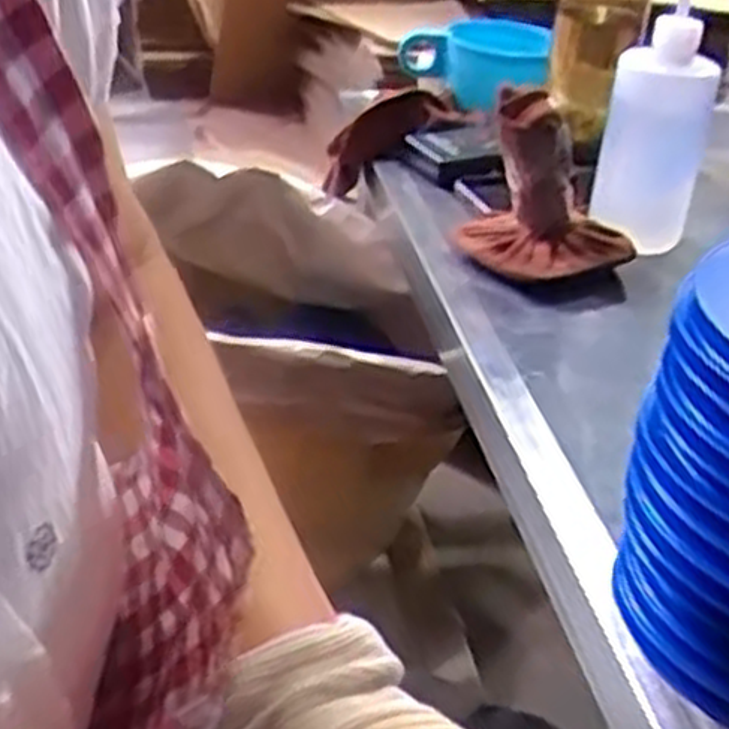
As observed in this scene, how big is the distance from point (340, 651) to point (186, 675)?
0.204ft

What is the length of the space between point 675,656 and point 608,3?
684mm

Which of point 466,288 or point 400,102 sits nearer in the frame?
point 466,288

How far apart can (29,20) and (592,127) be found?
2.437 ft

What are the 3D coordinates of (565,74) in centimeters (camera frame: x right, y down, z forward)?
(17.5, -25.2, 100.1)

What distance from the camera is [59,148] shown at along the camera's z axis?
0.27 meters

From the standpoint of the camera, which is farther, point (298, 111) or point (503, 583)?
point (298, 111)

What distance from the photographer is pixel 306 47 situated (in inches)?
97.93

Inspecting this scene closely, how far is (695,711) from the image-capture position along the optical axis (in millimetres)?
458

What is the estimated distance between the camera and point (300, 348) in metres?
0.90

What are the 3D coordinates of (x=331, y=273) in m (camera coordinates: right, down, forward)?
(-0.028, -0.079, 1.003)

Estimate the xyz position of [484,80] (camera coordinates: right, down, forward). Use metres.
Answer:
(0.111, -0.262, 1.066)

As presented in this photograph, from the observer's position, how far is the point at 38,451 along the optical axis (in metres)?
0.26

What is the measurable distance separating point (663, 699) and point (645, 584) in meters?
0.05

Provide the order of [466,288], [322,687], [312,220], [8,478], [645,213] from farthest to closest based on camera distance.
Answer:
[312,220] → [645,213] → [466,288] → [322,687] → [8,478]

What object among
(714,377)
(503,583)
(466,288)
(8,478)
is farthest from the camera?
(503,583)

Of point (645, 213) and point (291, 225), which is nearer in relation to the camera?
point (645, 213)

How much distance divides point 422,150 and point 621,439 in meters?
0.31

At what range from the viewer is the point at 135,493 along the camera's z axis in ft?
1.26

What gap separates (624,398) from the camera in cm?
86.3

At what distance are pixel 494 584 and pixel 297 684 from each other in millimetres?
868

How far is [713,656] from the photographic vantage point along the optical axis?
0.45m

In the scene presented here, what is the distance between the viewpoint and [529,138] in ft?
2.62
